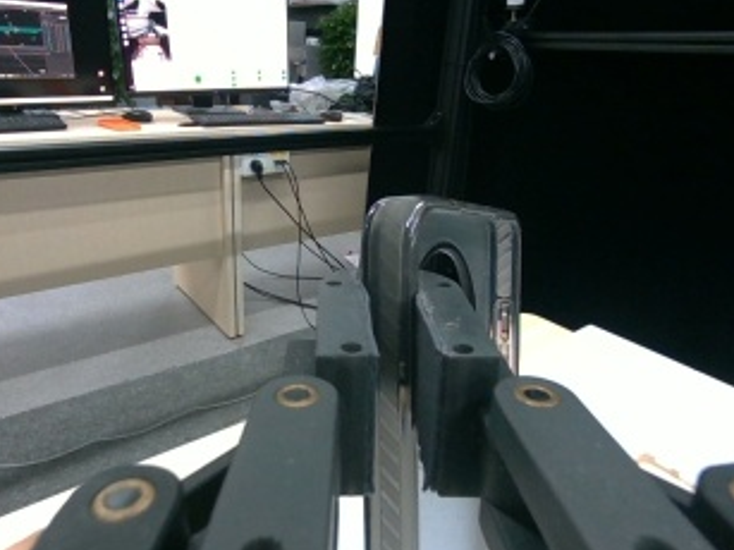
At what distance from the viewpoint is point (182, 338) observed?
1858 millimetres

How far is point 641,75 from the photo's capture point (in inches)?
43.78

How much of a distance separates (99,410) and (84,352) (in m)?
0.34

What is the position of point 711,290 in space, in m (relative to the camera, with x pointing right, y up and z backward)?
(0.696, -0.032, -1.080)

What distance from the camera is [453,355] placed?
0.08m

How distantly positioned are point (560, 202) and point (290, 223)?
910 mm

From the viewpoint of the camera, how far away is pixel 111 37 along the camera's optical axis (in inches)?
63.09

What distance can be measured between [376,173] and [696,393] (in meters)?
1.10

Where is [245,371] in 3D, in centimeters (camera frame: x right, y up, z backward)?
(-40.6, -32.2, -170.1)

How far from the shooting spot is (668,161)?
110.0 centimetres

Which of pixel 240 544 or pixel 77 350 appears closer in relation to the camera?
pixel 240 544

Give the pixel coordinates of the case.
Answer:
(445, 266)

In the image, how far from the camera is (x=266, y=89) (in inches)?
76.70

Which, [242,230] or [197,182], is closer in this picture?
[197,182]

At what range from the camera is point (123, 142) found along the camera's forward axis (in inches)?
39.53

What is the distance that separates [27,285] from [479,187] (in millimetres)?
1310

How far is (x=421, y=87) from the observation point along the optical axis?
4.708 ft

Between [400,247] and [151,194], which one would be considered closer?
[400,247]
